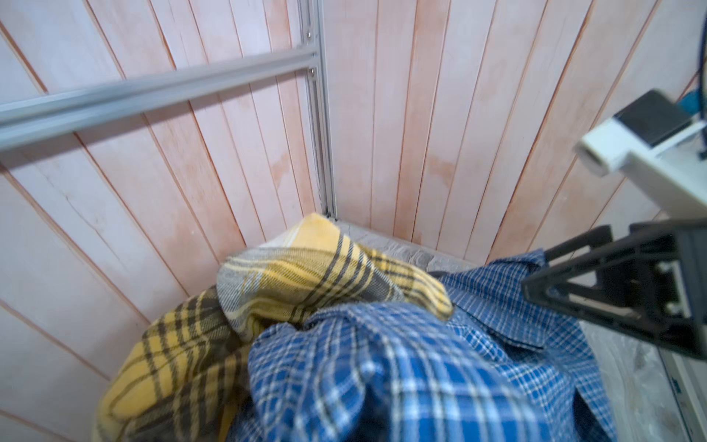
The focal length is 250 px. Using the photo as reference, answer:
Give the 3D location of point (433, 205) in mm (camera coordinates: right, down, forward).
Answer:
(211, -47, 605)

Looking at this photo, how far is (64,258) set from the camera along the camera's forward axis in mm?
293

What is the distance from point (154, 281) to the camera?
0.386 m

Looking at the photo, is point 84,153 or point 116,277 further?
point 116,277

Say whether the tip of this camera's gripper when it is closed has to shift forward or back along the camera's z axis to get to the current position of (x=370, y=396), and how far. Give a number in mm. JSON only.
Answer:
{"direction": "back", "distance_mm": 25}

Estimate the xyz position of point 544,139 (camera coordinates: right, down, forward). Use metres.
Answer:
(0.343, -0.142, 0.430)

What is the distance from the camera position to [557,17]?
34.8 centimetres

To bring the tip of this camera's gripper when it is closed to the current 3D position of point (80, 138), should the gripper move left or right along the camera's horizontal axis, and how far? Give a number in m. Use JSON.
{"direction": "left", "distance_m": 0.303}

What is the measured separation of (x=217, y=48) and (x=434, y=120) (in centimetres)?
39.8

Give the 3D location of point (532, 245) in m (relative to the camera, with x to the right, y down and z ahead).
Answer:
(0.403, 0.038, 0.538)

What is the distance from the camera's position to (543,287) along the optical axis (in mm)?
177

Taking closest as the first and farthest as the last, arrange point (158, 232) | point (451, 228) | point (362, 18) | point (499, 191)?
point (158, 232) < point (362, 18) < point (499, 191) < point (451, 228)

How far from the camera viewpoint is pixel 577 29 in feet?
1.133

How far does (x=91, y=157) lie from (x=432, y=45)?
521 mm

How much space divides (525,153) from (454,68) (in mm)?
195

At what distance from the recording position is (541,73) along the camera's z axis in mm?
387

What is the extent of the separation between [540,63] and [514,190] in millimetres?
209

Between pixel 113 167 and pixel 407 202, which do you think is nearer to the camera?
pixel 113 167

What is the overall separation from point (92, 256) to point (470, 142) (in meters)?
0.623

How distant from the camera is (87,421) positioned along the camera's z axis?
0.347 m

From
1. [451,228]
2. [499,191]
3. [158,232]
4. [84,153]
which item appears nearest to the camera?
[84,153]

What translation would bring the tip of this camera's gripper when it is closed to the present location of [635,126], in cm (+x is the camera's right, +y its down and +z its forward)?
(19.7, -11.5, 7.5)

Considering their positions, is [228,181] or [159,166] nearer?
[159,166]

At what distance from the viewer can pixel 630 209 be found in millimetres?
425

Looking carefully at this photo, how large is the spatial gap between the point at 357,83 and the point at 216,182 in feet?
1.127

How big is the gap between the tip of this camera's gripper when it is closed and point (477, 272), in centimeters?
21.7

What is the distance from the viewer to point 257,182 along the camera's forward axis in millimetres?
520
